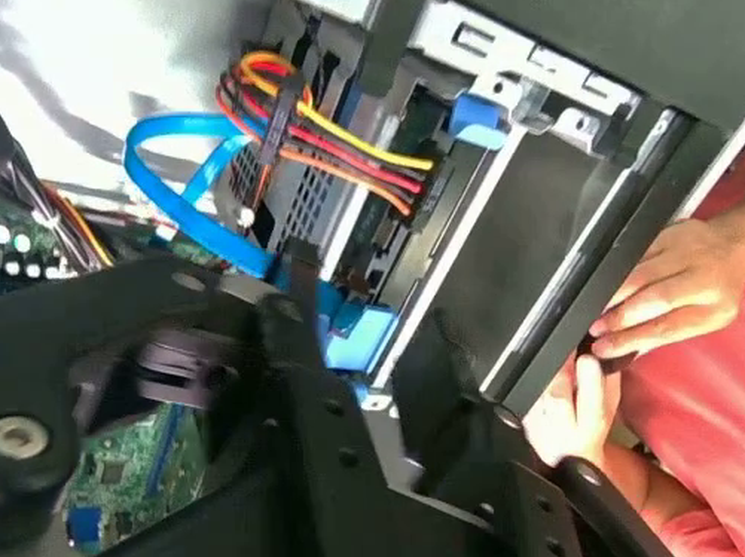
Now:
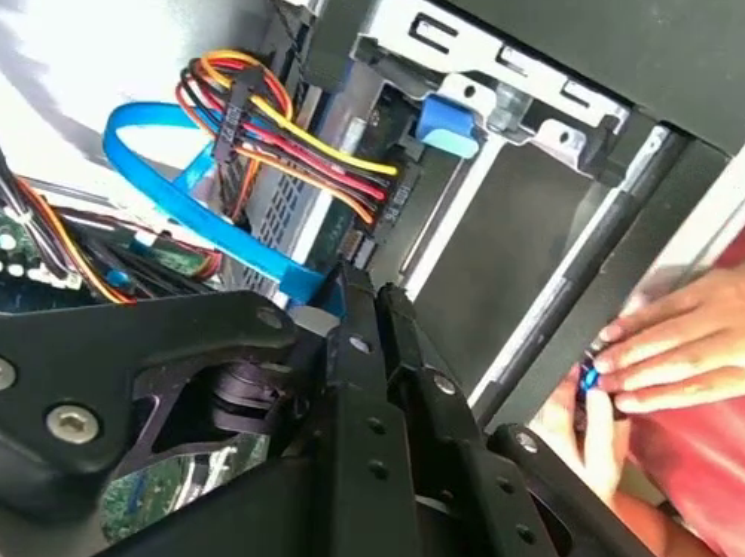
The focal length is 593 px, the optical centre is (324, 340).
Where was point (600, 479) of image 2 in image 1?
[589, 434]
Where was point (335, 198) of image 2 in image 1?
[371, 192]
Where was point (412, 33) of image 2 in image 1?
[454, 41]
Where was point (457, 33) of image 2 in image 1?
[494, 38]
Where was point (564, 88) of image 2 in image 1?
[585, 82]
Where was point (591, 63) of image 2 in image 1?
[611, 58]
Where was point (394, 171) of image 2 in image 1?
[430, 165]
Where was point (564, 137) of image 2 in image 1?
[579, 124]
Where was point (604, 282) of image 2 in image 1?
[616, 255]
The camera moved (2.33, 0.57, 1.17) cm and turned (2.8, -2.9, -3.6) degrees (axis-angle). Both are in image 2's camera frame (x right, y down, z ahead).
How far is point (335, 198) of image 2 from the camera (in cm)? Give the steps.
In image 1: (371, 192)
Lens distortion: small
With the camera's turn undone = (371, 192) rotated by (-2.8, 2.9, 3.6) degrees = (409, 226)
Parallax in x = 409 - 335 = 74 px
Pixels from centre = 409 - 324 = 85 px
Depth = (focal length * move right - pixels from centre * move ahead) / parallax = (593 * 2.33 - 85 * 1.17) / 74 = (1381.69 - 99.45) / 74 = 1282.24 / 74 = 17.3 cm
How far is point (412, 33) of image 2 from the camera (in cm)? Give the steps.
In image 1: (454, 41)
Lens distortion: small
With the camera's turn undone = (454, 41) rotated by (-2.8, 2.9, 3.6) degrees = (500, 82)
Parallax in x = 500 - 412 = 88 px
Pixels from centre = 500 - 324 = 176 px
Depth = (focal length * move right - pixels from centre * move ahead) / parallax = (593 * 2.33 - 176 * 1.17) / 88 = (1381.69 - 205.92) / 88 = 1175.77 / 88 = 13.4 cm
